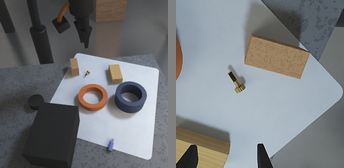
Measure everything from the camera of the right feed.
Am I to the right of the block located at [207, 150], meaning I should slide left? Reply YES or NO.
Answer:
YES
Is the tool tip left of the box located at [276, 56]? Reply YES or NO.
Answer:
YES
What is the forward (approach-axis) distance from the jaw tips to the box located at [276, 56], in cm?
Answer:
10.9 centimeters
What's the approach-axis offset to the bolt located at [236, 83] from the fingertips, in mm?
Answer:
145 millimeters
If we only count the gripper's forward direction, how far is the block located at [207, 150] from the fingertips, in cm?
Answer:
13.3 centimeters
